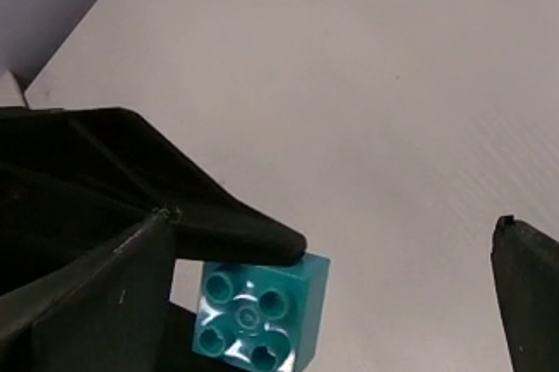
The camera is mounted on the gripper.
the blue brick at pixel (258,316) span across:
3.4 cm
